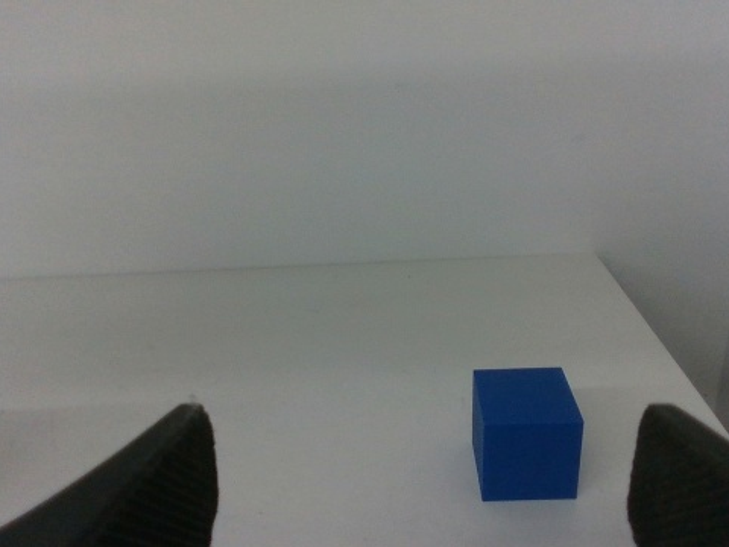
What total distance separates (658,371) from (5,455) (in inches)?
16.65

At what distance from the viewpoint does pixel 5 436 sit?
1.433ft

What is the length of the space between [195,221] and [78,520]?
582 millimetres

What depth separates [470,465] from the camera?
0.390m

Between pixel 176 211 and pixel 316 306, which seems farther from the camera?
pixel 176 211

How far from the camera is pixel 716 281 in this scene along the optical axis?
2.199 feet

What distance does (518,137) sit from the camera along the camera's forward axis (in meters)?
0.609

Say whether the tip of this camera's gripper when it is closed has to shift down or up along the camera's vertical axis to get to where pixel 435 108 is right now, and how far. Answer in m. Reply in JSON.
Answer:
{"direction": "up", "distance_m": 0.176}

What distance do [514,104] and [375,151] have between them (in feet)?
0.416

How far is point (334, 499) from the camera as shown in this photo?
14.57 inches

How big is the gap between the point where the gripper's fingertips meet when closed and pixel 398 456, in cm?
29.1

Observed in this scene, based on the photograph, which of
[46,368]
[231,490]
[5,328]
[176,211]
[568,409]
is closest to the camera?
[568,409]

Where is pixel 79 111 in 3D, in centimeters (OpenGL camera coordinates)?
(-24.5, 13.9, -59.9)

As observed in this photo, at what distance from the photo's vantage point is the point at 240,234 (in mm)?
649

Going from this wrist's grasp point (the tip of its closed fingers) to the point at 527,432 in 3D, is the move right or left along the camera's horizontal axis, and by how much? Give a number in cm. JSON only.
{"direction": "right", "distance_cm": 7.1}

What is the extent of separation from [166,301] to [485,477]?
360mm

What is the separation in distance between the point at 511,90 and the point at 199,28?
0.266 meters

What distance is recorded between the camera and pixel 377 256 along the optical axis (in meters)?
0.659

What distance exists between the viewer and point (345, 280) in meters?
0.632

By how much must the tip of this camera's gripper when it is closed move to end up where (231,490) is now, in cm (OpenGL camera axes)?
(-8.3, -8.7, -26.2)

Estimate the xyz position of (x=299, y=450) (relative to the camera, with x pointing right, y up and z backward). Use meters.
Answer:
(-0.038, -0.105, -0.409)

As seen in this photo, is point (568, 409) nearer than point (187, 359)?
Yes

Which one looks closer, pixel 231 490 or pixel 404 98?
pixel 231 490

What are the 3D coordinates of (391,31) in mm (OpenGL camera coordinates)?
(22, 200, -570)

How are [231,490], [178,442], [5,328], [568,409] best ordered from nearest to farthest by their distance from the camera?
[178,442]
[568,409]
[231,490]
[5,328]

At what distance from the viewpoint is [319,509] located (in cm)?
36.3

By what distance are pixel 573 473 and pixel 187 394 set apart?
258 millimetres
